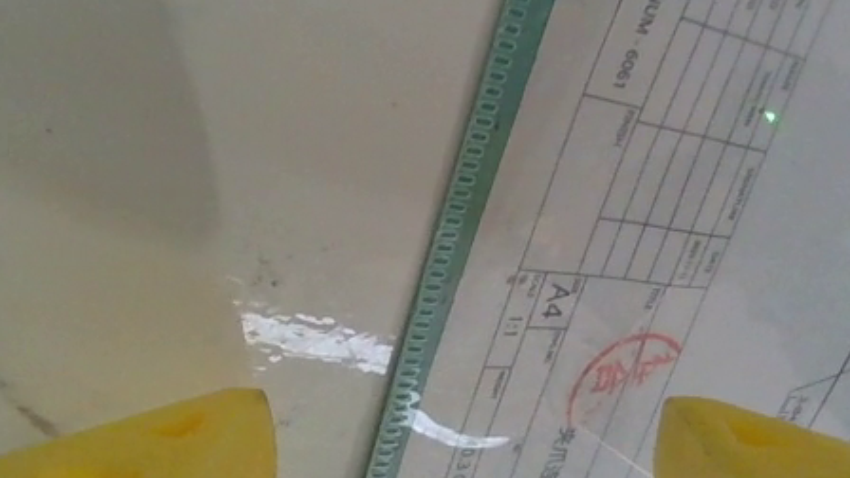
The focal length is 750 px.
- Is the sheet seen at (710, 167) sitting left or right of the fingertips?
(A) right (B) left
- (A)
- From the tips of the fingers, how far forward along the approach axis is the sheet seen at (710, 167)?
(A) 2.4 centimetres (B) 3.7 centimetres
- (B)
